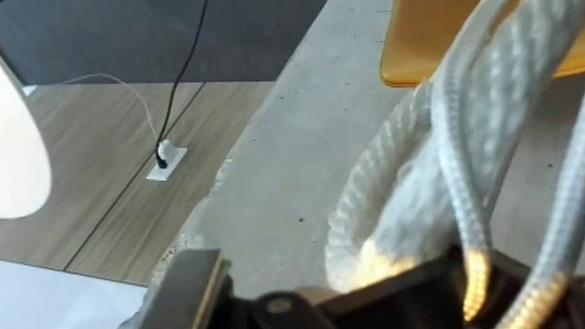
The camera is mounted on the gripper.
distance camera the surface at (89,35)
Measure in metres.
2.54
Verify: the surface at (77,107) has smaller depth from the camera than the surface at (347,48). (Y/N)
N
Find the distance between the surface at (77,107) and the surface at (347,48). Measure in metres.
1.84
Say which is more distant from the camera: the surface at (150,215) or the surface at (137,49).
surface at (137,49)
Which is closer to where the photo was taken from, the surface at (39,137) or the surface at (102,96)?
surface at (39,137)
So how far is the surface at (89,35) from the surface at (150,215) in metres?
0.89
